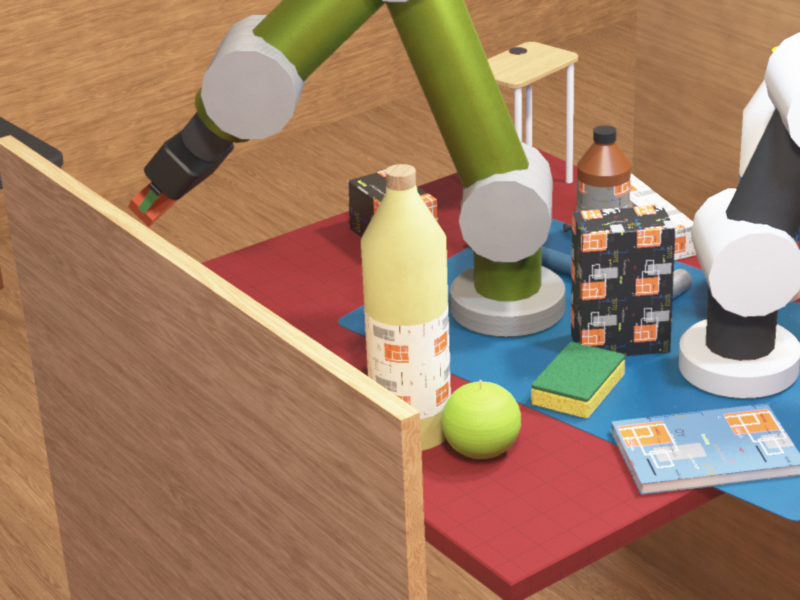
If I'm looking through this camera, how far away is the bottle @ <408, 302>? [m] Answer: 1.75 metres
Could you check if the sponge @ <578, 379> is closer to the camera than 3 metres? Answer: yep
Given the book @ <706, 448> and the surface at <177, 217>, return the one closer to the camera. Answer: the book @ <706, 448>
